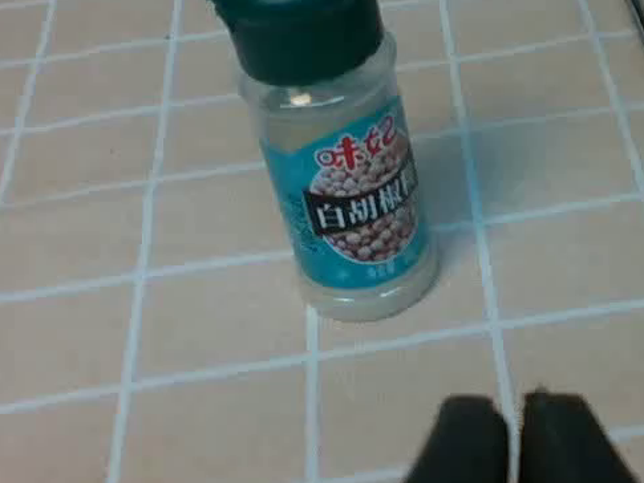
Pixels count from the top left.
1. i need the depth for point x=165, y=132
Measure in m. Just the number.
0.383
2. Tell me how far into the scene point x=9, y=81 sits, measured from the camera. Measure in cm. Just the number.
41.7
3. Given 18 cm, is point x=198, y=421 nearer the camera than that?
no
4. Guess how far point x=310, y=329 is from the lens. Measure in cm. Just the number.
31.3
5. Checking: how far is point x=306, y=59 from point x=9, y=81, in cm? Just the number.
19.1
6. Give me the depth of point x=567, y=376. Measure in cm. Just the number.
28.7
